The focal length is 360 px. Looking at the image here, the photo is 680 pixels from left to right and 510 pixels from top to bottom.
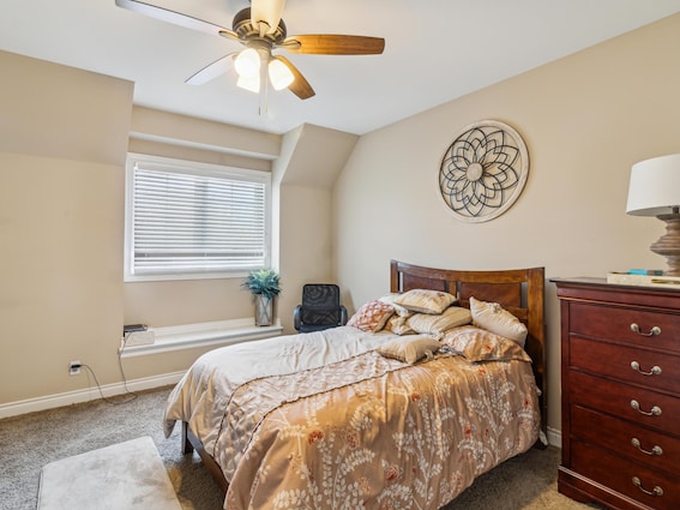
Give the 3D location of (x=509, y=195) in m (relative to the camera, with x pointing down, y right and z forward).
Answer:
(-0.47, 1.32, 2.86)

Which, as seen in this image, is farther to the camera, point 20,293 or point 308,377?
point 20,293

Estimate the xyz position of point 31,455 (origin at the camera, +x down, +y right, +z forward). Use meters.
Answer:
(1.31, -2.02, 2.27)

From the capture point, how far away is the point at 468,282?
303 centimetres

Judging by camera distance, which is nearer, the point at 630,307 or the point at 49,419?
the point at 630,307

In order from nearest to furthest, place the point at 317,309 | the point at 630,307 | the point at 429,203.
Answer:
1. the point at 630,307
2. the point at 429,203
3. the point at 317,309

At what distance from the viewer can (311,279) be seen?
4.57 m

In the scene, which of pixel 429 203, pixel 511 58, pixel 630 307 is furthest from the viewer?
pixel 429 203

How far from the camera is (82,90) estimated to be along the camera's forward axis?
276 centimetres

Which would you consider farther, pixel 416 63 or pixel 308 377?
pixel 416 63

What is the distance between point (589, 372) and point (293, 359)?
165cm

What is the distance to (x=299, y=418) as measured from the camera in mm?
1468

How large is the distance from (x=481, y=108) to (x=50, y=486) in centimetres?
393

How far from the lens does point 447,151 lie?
3.27 meters

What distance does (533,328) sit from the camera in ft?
8.43

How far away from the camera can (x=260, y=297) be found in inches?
171

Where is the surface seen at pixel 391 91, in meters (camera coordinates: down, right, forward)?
(-1.39, 0.43, 3.06)

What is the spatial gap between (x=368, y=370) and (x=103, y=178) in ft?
9.72

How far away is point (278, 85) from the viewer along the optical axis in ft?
6.71

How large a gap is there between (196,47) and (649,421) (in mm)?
3325

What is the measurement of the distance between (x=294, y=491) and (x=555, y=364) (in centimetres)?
213

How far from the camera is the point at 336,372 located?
200 cm

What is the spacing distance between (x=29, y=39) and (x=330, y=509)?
10.5ft
